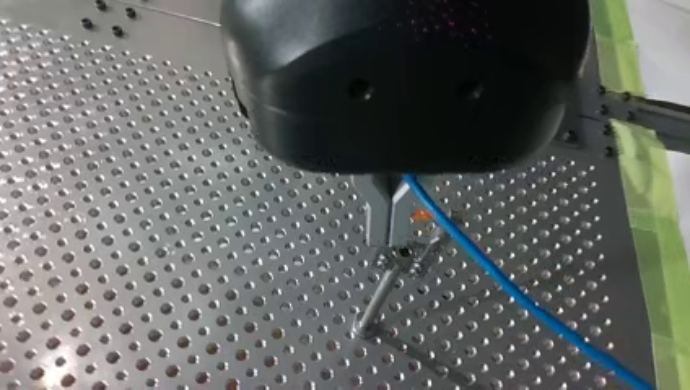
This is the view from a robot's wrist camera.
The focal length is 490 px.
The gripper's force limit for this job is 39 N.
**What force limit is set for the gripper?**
39 N

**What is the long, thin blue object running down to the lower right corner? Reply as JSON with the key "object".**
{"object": "cable"}

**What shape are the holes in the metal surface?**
The holes are round.

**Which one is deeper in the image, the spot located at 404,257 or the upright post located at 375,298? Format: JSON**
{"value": "upright post"}

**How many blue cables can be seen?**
There is one blue cable.

